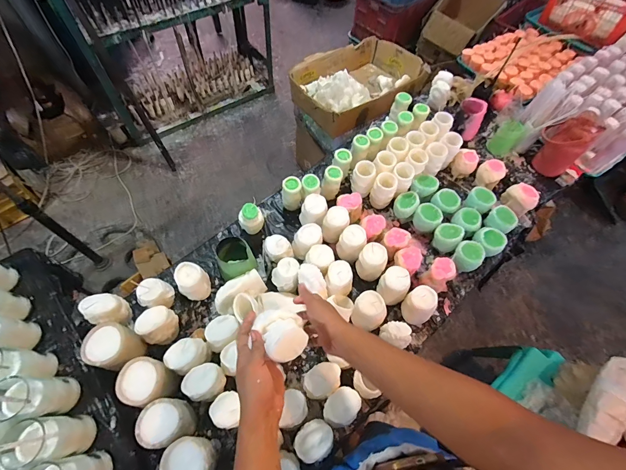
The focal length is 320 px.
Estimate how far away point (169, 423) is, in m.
0.565
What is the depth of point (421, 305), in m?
0.691
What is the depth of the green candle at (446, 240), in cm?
85.4
